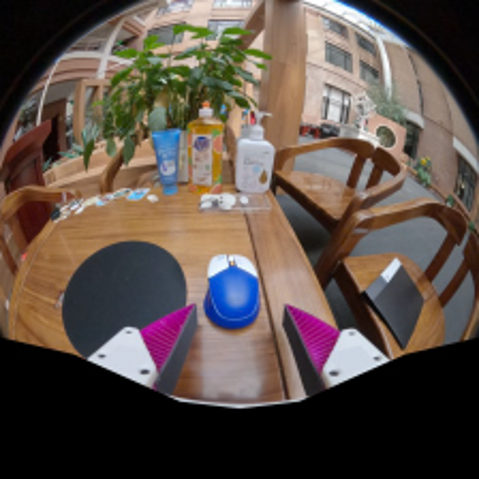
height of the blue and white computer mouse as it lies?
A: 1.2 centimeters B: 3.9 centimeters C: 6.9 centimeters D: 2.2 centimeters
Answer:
B
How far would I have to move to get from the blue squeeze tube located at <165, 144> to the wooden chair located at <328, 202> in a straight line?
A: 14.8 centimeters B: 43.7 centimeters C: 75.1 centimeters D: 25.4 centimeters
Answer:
C
